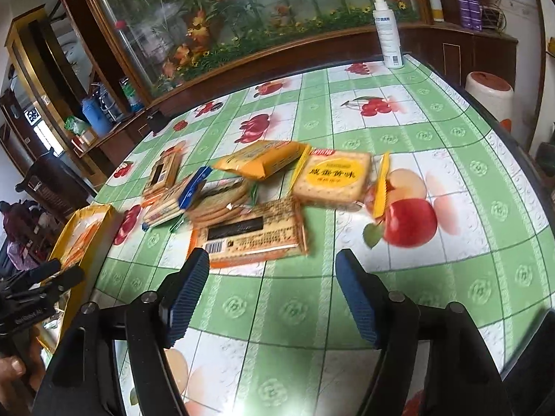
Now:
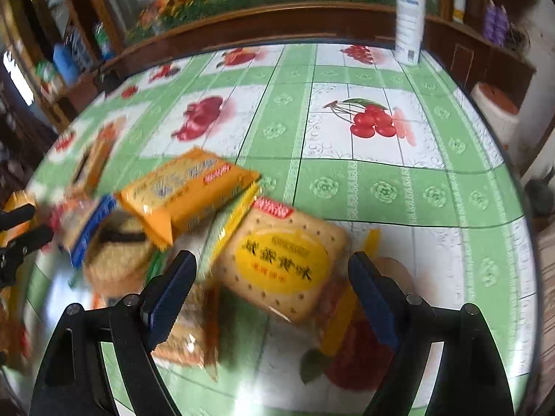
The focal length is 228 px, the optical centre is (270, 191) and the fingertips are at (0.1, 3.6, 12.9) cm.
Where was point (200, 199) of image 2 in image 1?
[276, 155]
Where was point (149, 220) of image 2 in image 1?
[244, 170]
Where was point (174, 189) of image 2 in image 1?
[257, 153]
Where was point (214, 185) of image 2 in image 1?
[283, 149]
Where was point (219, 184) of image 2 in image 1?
[286, 148]
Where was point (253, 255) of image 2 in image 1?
[317, 175]
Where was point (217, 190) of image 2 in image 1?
[286, 151]
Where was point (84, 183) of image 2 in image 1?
[164, 181]
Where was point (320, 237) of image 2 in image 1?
[354, 158]
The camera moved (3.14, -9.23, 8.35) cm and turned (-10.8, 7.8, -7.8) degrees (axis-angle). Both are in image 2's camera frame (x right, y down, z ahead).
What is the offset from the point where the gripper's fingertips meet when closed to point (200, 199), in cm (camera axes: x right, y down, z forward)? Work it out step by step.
Same point in image 1: (276, 155)
Lens distortion: small
With the camera's turn undone = (276, 155) rotated by (10.8, -7.8, 7.8) degrees = (253, 108)
Parallax in y = 108 - 199 = -91 px
Pixels from centre = 108 - 191 = -83 px
Depth = (focal length · move down - pixels from centre · move ahead) / parallax = (228 · (-9.23) - (-83) · 8.35) / (-91) = (-2104.44 - (-693.05)) / (-91) = -1411.39 / (-91) = 15.5 cm
Right of the camera ≈ -5.0 cm
Down from the camera ≈ 0.6 cm
From the fingertips = (right, down, depth) - fingertips = (-5.0, 0.6, 15.5) - (0.1, 3.6, 12.9) = (-5.1, -3.0, 2.6) cm
Would the fingertips close on that exact spot? no
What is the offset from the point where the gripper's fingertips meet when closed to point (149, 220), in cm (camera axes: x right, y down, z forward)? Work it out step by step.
Same point in image 1: (244, 170)
Lens distortion: significant, but it mostly cancels in the depth
With the camera's turn undone = (244, 170) rotated by (10.8, -7.8, 7.8) degrees = (217, 118)
Parallax in y = 118 - 220 = -102 px
Pixels from centre = 118 - 191 = -73 px
Depth = (focal length · move down - pixels from centre · move ahead) / parallax = (228 · (-9.23) - (-73) · 8.35) / (-102) = (-2104.44 - (-609.55)) / (-102) = -1494.89 / (-102) = 14.7 cm
Right of the camera ≈ -8.8 cm
Down from the camera ≈ 2.1 cm
From the fingertips = (right, down, depth) - fingertips = (-8.8, 2.1, 14.7) - (0.1, 3.6, 12.9) = (-8.9, -1.5, 1.8) cm
Would the fingertips close on that exact spot? no
